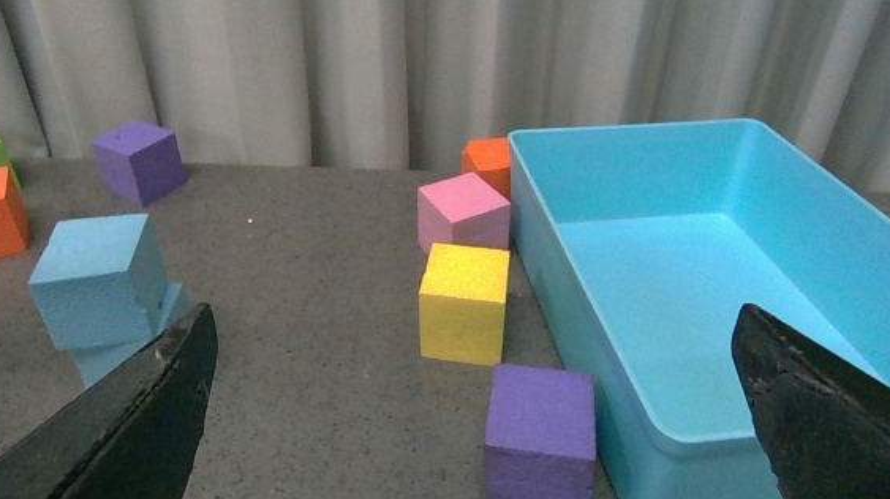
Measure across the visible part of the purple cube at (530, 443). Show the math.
Real span: about 5.8 cm
Opposite edges: (485, 440), (595, 449)
Span in pixels = sqrt((595 - 485)^2 + (449 - 440)^2) = 110 px
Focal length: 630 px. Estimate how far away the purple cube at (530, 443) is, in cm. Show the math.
Distance = focal length * real span / span in pixels = 630 * 5.8 / 110 = 33.2 cm
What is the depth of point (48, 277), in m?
0.37
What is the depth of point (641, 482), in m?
0.33
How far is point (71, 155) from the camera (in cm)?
74.2
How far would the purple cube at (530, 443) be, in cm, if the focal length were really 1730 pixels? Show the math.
Distance = focal length * real span / span in pixels = 1730 * 5.8 / 110 = 91.2 cm
